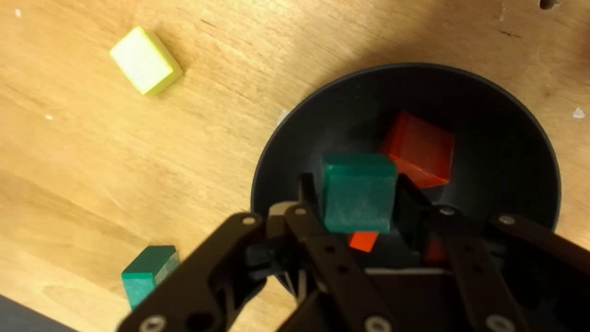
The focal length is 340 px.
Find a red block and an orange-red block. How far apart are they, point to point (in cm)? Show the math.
Red block: at (419, 150), depth ≈ 21.1 cm
Orange-red block: at (363, 240), depth ≈ 23.7 cm
Offset across the image ≈ 6.9 cm
Depth offset = 23.7 - 21.1 = 2.6 cm
Total distance = √(offset across the image² + depth offset²) = √(6.9² + 2.6²) = 7.4 cm
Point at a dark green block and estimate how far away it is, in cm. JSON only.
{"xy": [359, 198], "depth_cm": 16.1}
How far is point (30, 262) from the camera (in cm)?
32.9
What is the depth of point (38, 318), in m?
0.356
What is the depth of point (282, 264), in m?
0.120
